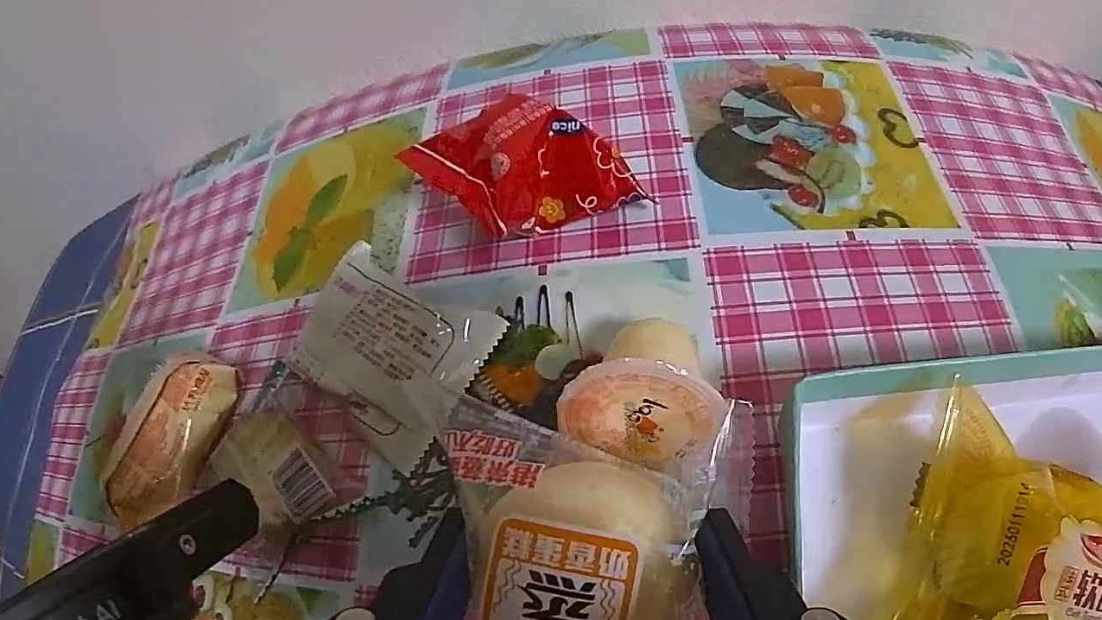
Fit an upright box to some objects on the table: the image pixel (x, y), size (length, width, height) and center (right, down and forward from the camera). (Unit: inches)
white snack packet: [367, 333], [2.9, 2.5, 0.8], [-2.5, 0.5, 7.7] in

